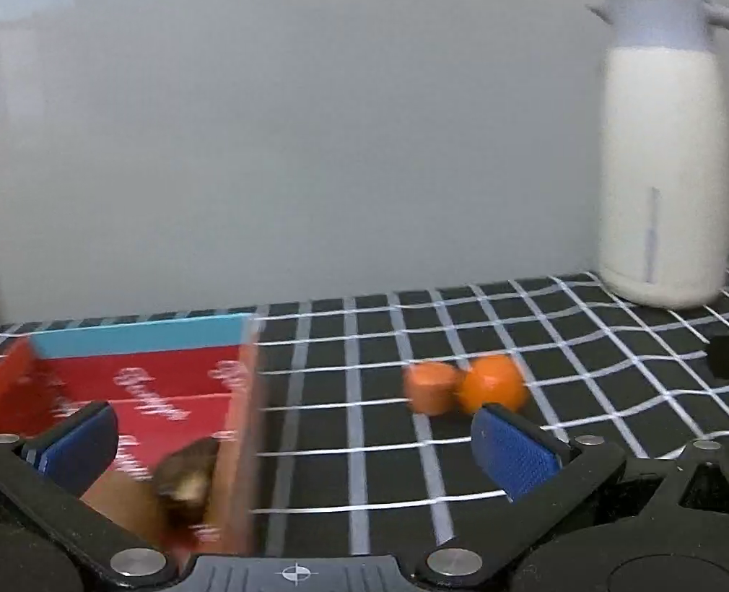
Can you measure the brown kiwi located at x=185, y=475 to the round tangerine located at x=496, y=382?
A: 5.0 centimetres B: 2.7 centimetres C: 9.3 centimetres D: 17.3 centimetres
D
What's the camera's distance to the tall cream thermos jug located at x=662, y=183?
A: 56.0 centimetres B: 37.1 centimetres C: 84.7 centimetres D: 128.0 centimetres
B
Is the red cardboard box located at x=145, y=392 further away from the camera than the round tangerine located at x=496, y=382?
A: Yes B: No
A
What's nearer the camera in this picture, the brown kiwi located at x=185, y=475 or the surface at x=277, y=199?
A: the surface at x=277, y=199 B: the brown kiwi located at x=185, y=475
B
